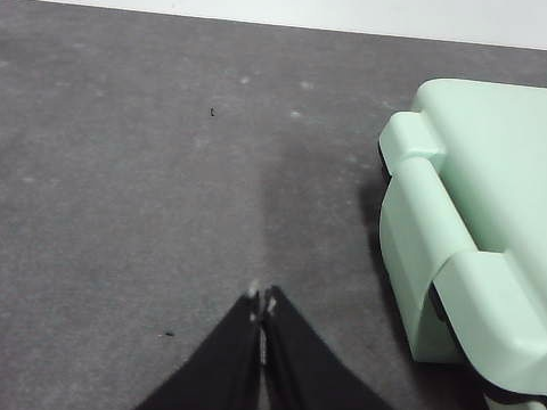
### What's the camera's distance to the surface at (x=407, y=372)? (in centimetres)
Roughly 25.2 centimetres

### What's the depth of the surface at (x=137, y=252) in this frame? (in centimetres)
Roughly 29.6 centimetres

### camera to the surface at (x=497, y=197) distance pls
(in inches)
Roughly 9.1 inches

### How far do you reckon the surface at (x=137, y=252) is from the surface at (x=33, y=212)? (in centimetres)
Roughly 7.4 centimetres

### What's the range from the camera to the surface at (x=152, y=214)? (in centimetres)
Roughly 32.5 centimetres

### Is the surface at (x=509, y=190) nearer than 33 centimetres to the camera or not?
Yes

